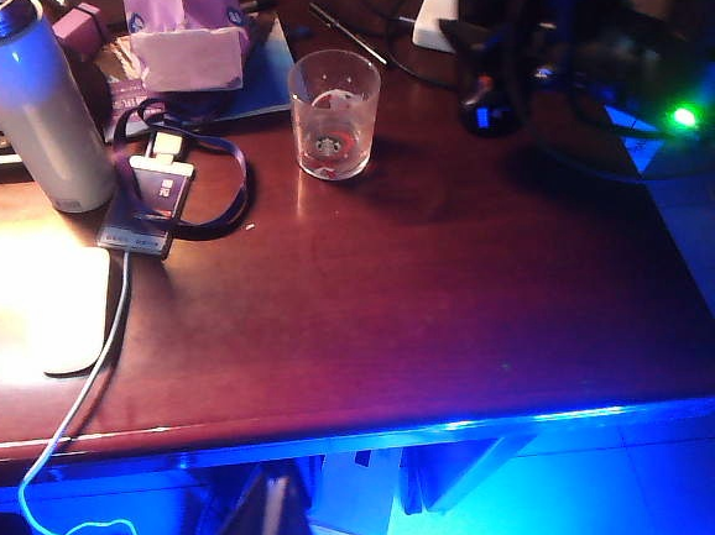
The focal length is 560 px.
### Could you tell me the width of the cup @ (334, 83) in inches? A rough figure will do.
3 inches

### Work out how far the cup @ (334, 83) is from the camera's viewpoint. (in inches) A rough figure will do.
20 inches

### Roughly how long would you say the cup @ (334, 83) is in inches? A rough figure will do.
5 inches

